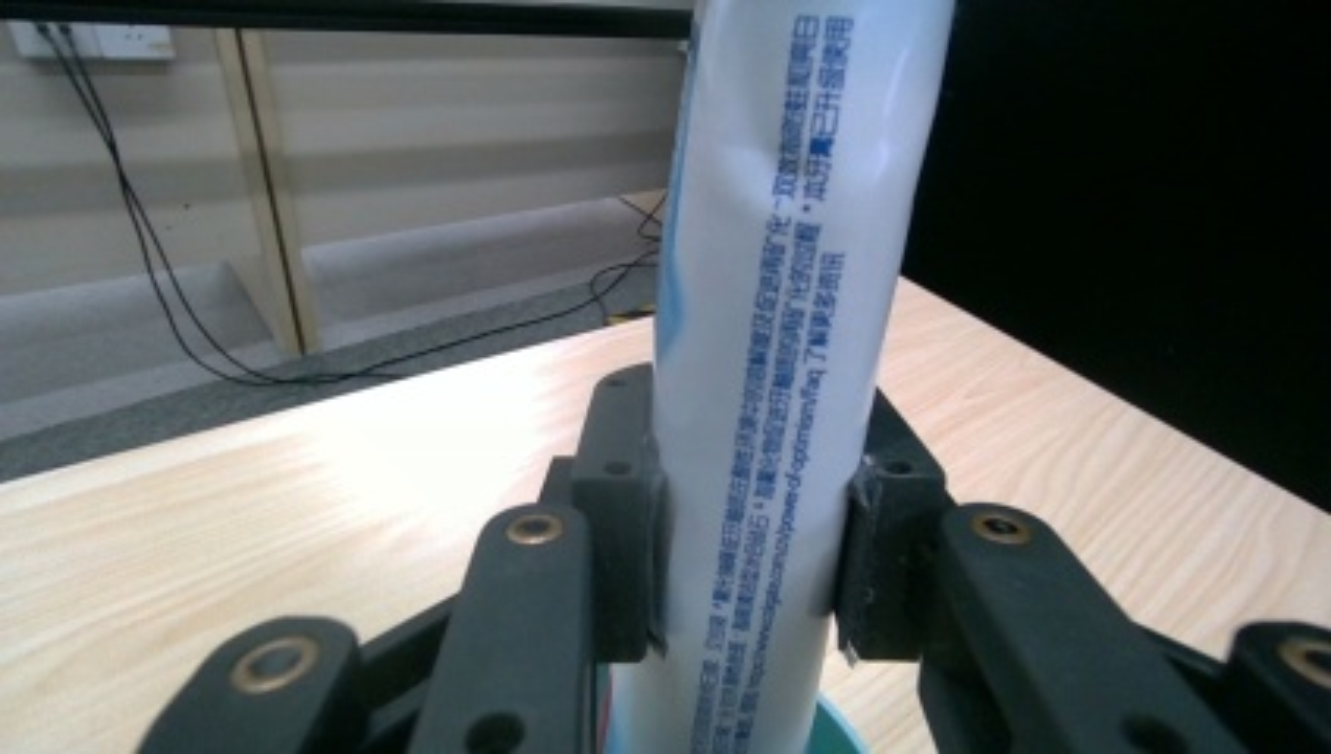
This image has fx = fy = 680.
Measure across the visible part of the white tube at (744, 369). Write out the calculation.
Real size ~ 2.5 cm
Edges: (658, 355), (872, 390)
Apparent size = sqrt((872 - 658)**2 + (390 - 355)**2) = 217 px
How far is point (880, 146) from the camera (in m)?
0.07
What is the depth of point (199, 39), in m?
1.06
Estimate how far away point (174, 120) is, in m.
1.10
